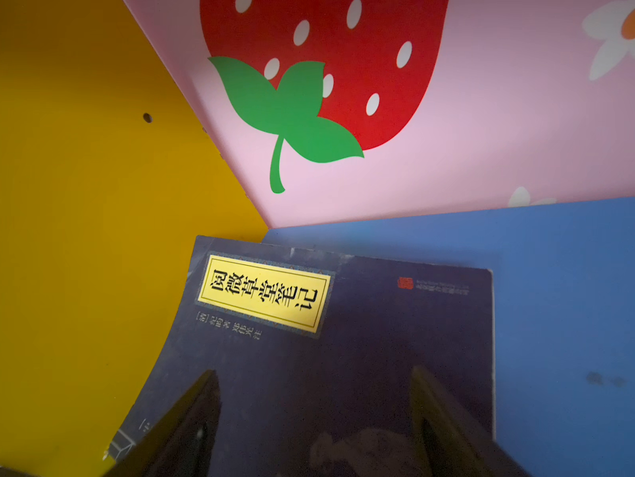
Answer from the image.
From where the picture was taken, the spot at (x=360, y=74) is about 19.9 centimetres away.
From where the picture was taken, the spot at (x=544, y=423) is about 9.5 centimetres away.
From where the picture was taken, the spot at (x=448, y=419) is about 7.1 centimetres away.
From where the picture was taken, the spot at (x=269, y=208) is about 26.8 centimetres away.
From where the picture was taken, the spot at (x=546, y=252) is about 13.6 centimetres away.
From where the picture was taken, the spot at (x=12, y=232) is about 12.5 centimetres away.
